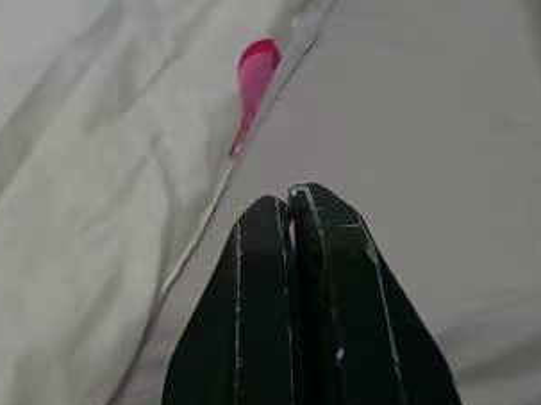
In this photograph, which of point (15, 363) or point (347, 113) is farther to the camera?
point (347, 113)

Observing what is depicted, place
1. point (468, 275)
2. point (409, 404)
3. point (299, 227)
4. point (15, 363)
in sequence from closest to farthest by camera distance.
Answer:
point (409, 404)
point (299, 227)
point (15, 363)
point (468, 275)

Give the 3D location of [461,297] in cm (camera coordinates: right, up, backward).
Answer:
(10.4, -5.1, -40.8)

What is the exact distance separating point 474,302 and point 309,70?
0.16m

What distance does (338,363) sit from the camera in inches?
2.88

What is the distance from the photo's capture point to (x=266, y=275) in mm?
86

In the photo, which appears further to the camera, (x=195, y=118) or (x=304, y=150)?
(x=304, y=150)

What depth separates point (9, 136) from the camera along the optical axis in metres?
0.35

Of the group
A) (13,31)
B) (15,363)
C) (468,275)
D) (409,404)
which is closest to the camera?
(409,404)

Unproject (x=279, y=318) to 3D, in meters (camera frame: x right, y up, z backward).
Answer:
(0.001, -0.012, -0.080)

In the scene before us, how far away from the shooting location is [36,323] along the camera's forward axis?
1.083 ft

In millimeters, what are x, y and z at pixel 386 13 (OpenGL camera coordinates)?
(75, 121, -468)

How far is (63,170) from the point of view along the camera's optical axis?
1.149ft

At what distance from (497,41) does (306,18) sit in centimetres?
12.2

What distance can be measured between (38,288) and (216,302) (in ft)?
0.88

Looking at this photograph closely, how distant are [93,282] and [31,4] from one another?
15.2cm

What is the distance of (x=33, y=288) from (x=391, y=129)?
0.22m

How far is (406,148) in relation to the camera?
432 millimetres

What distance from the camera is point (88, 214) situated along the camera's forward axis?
13.73 inches

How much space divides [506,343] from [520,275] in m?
0.04

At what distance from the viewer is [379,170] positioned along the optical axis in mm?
426

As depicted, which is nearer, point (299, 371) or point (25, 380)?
point (299, 371)

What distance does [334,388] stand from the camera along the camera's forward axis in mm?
73
